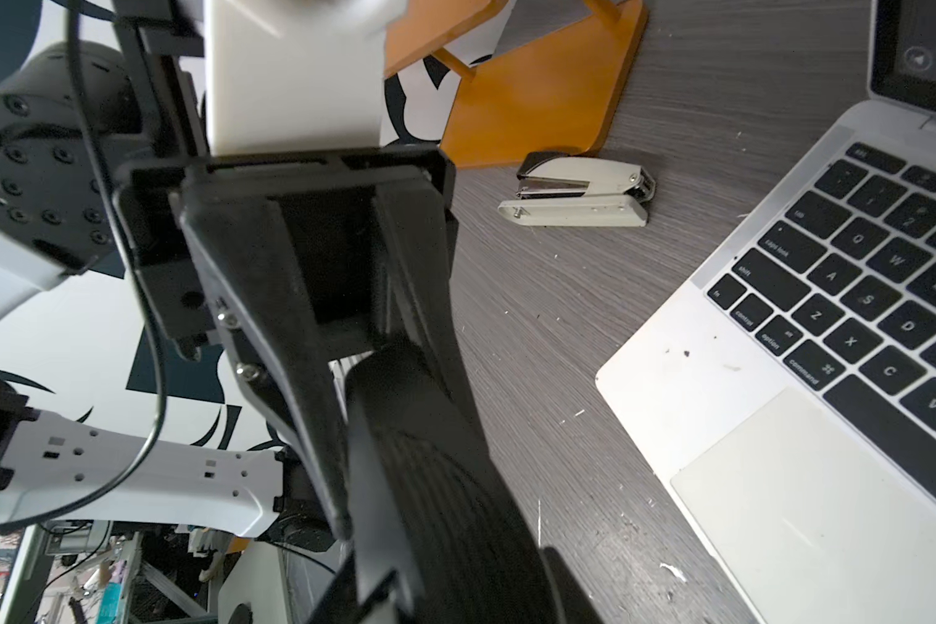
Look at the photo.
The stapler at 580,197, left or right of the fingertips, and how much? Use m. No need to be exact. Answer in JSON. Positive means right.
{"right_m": 0.10}
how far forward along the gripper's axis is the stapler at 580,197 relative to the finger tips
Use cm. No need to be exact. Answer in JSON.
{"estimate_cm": 29}
